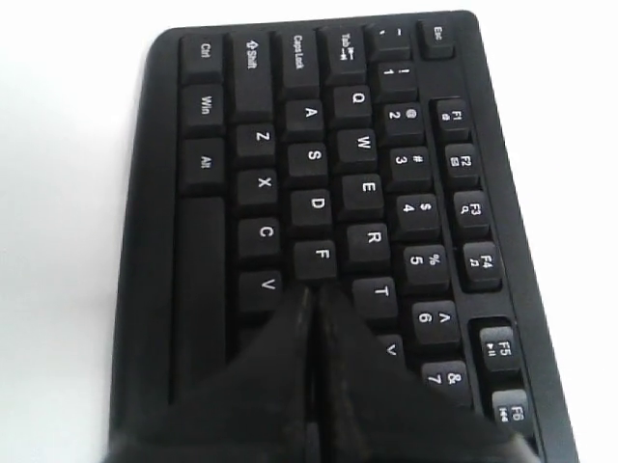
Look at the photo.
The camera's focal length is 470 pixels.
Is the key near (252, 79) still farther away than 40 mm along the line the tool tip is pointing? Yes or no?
Yes.
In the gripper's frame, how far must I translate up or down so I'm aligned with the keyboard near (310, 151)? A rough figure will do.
Up by 0.03 m.
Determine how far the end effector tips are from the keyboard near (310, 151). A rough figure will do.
0.08 m.
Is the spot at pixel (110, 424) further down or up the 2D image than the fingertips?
Down.
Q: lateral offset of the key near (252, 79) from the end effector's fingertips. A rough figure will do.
Left by 0.02 m.
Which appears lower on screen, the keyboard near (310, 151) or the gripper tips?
The gripper tips.
